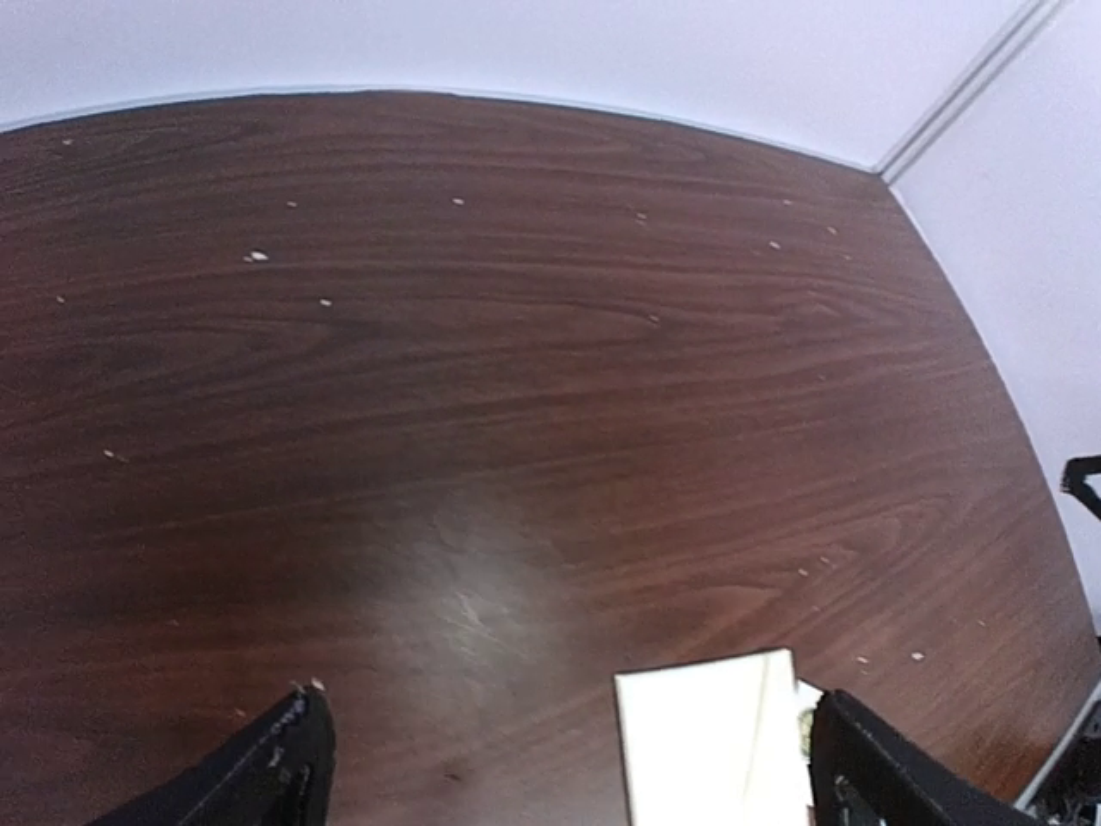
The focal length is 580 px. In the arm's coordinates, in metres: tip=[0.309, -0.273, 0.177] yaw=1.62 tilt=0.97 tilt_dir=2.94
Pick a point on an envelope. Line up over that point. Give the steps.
Envelope: pixel (706, 749)
Spot straight below the gripper: (440, 718)
Error right in the picture ≈ 0.137 m
Error up in the picture ≈ -0.017 m
Picture right, in the arm's axes = (cos(yaw), sin(yaw)) = (cos(1.62), sin(1.62)) = (-0.049, 0.999)
Picture up, in the arm's axes = (-sin(yaw), cos(yaw)) = (-0.999, -0.049)
Move = error right × picture right + error up × picture up = 0.137 × (-0.049, 0.999) + (-0.017) × (-0.999, -0.049) = (0.010, 0.138) m
Target = tip + move = (0.309, -0.273) + (0.010, 0.138) = (0.319, -0.135) m
Distance to move = √(0.010² + 0.138²) = 0.138 m
Lined up before the move (within 0.02 m)? 0.138 ≥ 0.02, so no
